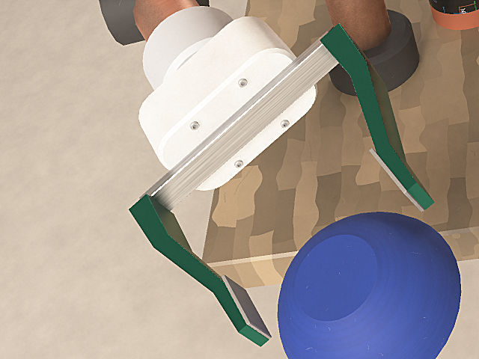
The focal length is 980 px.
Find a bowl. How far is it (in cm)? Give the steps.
Position in the image: (370, 291)
Endpoints: (281, 285), (460, 285)
Size in the image = 460 - 281 = 179 px
True size ~ 8.0 cm
Distance = focal length * true size / size in the image = 980 * 8.0 / 179 = 43.8 cm
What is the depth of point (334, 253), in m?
0.430
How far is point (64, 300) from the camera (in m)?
1.649
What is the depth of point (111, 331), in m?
1.563
